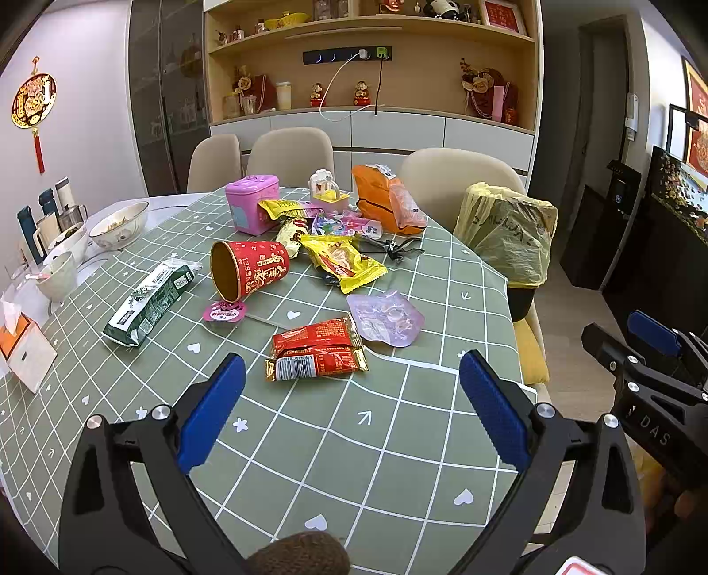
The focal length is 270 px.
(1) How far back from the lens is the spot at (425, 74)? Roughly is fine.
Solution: 106 cm
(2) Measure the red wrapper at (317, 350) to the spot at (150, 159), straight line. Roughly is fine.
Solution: 210 cm
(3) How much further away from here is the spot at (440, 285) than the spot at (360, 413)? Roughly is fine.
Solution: 13 cm
